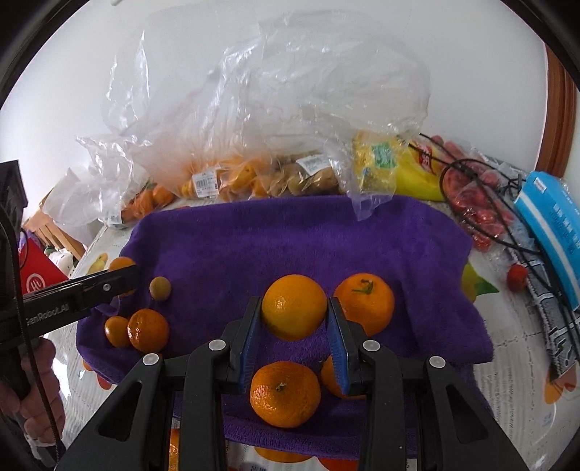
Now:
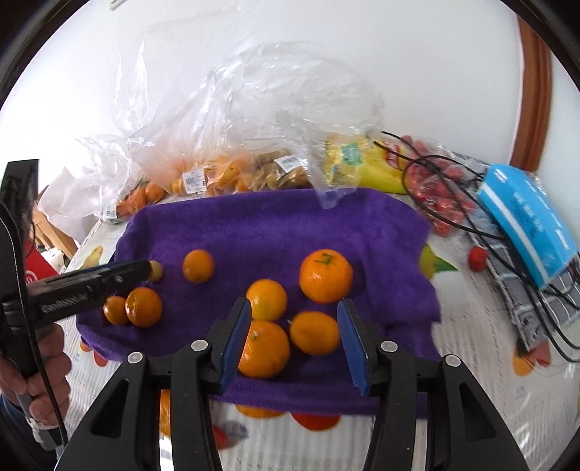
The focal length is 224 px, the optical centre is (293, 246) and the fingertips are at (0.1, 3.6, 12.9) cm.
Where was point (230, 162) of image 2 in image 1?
[245, 163]
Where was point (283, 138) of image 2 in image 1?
[314, 134]
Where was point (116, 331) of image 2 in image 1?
[119, 355]
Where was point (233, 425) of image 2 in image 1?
[251, 467]
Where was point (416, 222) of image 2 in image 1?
[457, 235]
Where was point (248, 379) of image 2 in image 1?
[271, 427]
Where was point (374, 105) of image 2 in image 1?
[422, 98]
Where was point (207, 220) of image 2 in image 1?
[220, 228]
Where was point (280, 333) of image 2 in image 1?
[310, 378]
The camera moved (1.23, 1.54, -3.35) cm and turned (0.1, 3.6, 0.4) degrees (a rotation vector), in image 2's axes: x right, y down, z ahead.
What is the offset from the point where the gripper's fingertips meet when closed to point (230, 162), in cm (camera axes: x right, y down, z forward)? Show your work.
Same point in image 1: (245, 163)
Lens distortion: small
Without the rotation = (245, 163) rotated by (-0.1, -3.6, -0.4) degrees = (230, 163)
Disparity in y = 163 - 162 = 1 px, too small to triangulate
Depth by eye ~ 30.2 cm
Right of the camera ~ -9.4 cm
Down from the camera ~ -12.2 cm
Offset = (right, down, depth) - fingertips = (-9.4, -12.2, 30.2) - (0.1, 3.6, 12.9) = (-9.5, -15.8, 17.3) cm
Between the fingers? no
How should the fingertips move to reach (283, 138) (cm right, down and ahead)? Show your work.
Same point in image 1: (314, 134)
Lens distortion: too large to triangulate
Depth by eye ~ 23.9 cm
Right of the camera ~ -1.2 cm
Down from the camera ~ -12.6 cm
Offset = (right, down, depth) - fingertips = (-1.2, -12.6, 23.9) - (0.1, 3.6, 12.9) = (-1.3, -16.2, 11.0) cm
Between the fingers? no
